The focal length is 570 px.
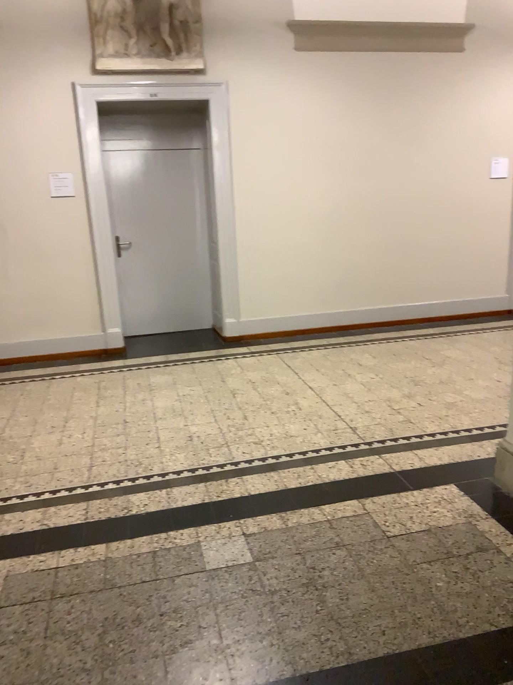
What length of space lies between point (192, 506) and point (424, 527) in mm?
1111

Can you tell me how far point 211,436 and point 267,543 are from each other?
48.2 inches

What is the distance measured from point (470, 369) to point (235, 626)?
3344mm

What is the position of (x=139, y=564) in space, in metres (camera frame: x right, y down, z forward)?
(-0.49, 0.96, 2.38)

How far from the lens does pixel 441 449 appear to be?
329 centimetres

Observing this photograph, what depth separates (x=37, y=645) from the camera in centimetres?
199

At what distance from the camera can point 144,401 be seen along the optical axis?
432 centimetres

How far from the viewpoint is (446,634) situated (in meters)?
1.94

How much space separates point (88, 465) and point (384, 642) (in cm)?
201

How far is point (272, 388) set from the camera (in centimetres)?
447

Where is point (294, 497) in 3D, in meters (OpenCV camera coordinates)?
(0.19, 0.82, 2.86)

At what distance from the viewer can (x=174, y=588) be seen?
2223mm

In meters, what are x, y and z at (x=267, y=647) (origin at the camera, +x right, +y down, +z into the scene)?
(0.04, 1.05, 1.91)

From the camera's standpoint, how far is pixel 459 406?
3916 millimetres

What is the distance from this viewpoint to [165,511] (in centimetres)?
279

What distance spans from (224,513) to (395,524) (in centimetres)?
80

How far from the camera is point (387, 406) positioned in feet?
13.1

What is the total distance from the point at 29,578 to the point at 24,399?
7.91ft
